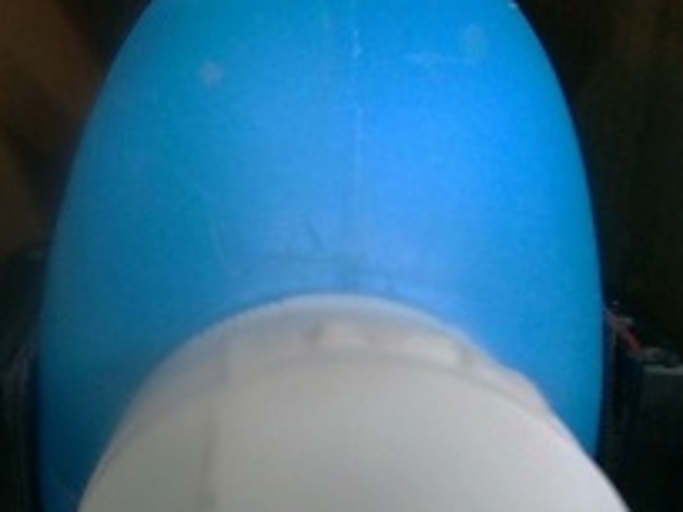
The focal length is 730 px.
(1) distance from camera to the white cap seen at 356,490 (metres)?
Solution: 0.054 m
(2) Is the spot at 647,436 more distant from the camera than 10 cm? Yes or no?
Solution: no
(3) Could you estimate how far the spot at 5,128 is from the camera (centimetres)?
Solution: 9.4 cm
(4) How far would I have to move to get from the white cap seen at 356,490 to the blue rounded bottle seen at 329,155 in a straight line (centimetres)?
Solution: 3.1 cm
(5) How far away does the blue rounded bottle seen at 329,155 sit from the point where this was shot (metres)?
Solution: 0.070 m
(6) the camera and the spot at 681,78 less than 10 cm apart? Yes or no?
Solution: yes
